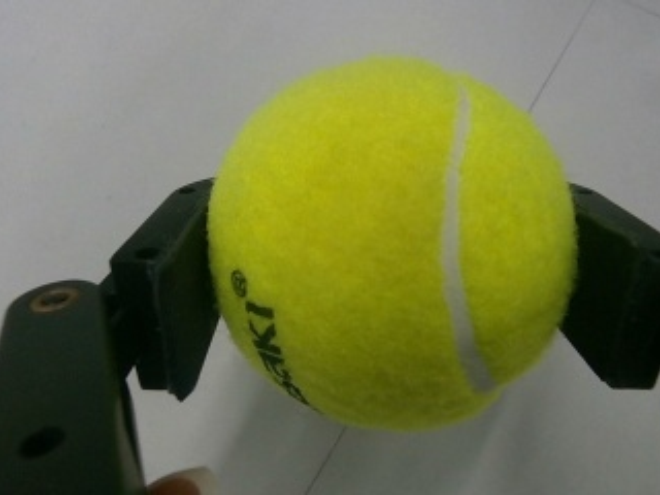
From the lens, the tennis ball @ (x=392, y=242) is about two inches away.
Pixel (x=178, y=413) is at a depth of five inches.
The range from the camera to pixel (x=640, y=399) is five inches.
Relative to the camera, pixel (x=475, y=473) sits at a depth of five inches.
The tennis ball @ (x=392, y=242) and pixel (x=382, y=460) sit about four inches from each other.
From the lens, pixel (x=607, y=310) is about three inches away.
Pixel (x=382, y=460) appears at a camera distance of five inches.
